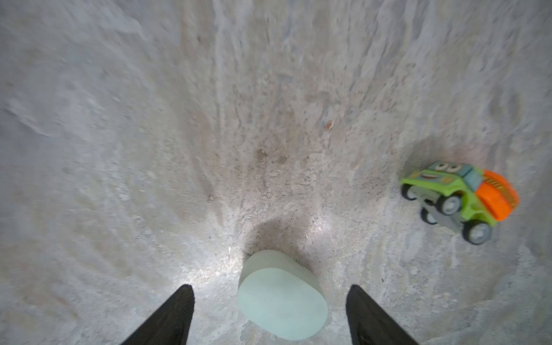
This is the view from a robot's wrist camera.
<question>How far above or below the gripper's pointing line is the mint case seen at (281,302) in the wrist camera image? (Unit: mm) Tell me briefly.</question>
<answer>About 25 millimeters down.</answer>
